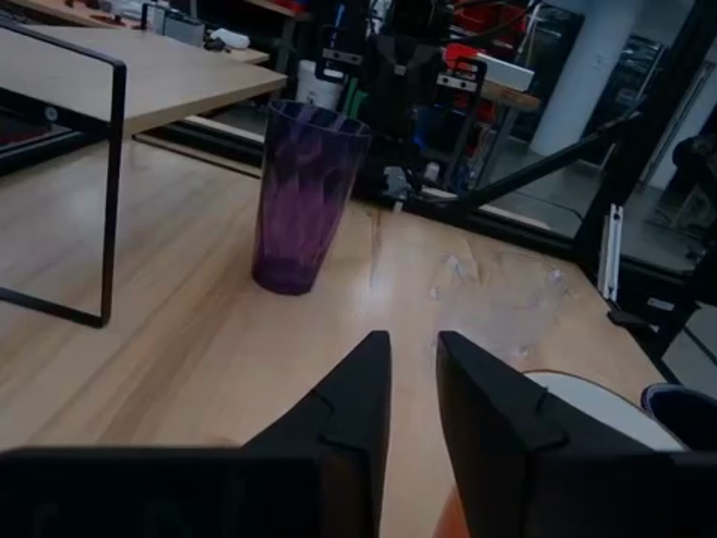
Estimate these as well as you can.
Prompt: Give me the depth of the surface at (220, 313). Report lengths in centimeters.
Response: Close to 39.5 cm.

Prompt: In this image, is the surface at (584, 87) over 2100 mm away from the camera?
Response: Yes.

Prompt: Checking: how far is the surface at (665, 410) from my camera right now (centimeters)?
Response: Its depth is about 30.9 cm.

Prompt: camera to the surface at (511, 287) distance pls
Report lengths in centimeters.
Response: I'd estimate 61.8 cm.

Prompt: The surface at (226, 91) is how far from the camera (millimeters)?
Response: The surface at (226, 91) sits about 447 mm away.

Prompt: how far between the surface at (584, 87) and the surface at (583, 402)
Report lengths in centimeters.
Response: Somewhere around 536.7 cm.

